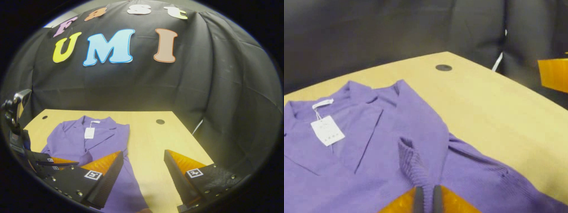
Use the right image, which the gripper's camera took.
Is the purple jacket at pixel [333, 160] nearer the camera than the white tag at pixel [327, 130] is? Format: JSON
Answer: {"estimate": true}
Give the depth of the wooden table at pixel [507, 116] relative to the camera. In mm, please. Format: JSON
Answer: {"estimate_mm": 370}
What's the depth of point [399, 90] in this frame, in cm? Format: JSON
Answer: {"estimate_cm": 40.9}
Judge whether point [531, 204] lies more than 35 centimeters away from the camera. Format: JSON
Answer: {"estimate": false}
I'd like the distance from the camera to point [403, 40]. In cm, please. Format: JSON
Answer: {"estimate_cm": 62.8}
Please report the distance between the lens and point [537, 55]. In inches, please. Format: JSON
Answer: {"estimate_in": 22.0}
